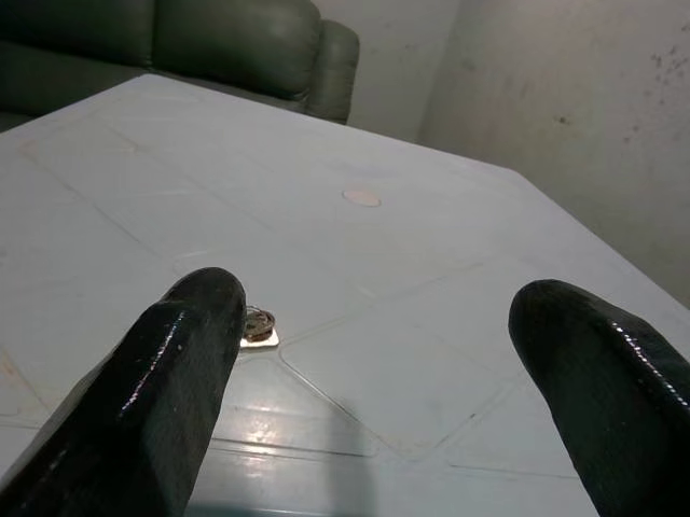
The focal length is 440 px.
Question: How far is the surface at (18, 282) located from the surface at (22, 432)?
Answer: About 11.4cm, straight-line.

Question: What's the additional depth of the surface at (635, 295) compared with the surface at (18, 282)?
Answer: Roughly 23.7cm farther from the camera.

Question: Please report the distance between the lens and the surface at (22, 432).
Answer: I'd say 18.2cm.

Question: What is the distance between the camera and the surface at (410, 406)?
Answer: Close to 25.3cm.

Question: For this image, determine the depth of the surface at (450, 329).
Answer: The depth is 33.6cm.

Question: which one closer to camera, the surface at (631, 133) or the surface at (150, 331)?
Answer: I'd say the surface at (150, 331).

